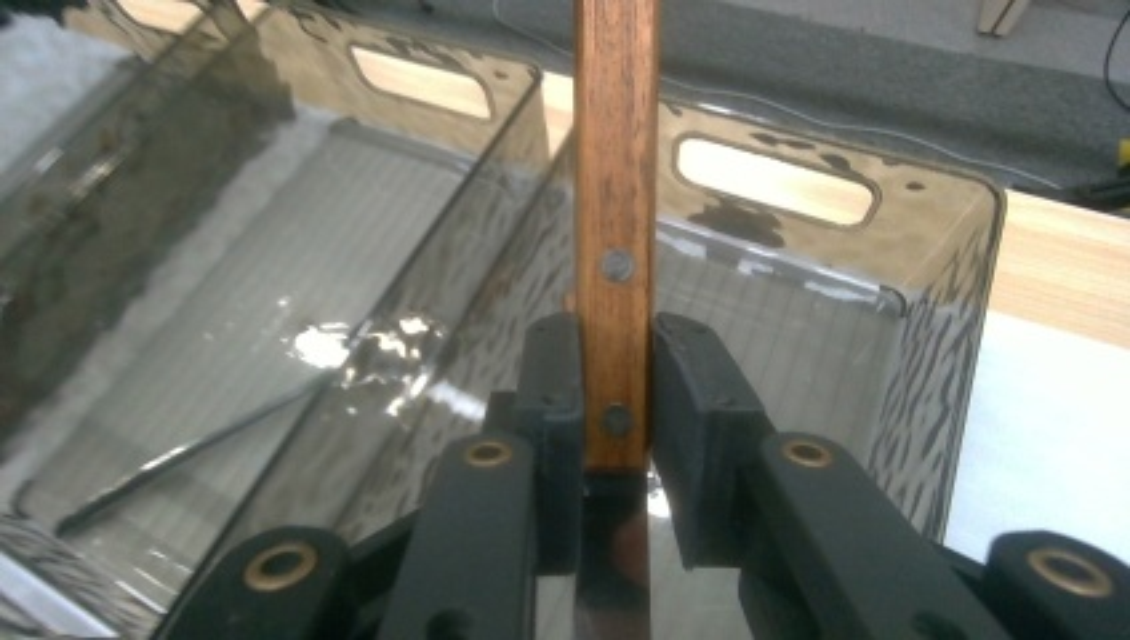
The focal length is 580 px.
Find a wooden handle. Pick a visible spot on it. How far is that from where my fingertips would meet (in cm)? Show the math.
Where the fingertips would meet: pixel (610, 354), depth ~ 11.2 cm
Wooden handle: pixel (630, 174), depth ~ 8.8 cm
Ahead = object depth - fingertip depth = 8.8 - 11.2 = -2.4 cm
Right of the fingertips ~ 0.1 cm
Down from the fingertips ~ -2.9 cm
Total distance = sqrt(ahead**2 + right**2 + down**2) = sqrt((-2.4)**2 + 0.1**2 + (-2.9)**2) = 3.8 cm
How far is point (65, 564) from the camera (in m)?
0.242
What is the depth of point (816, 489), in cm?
6.2
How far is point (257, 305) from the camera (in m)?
0.294
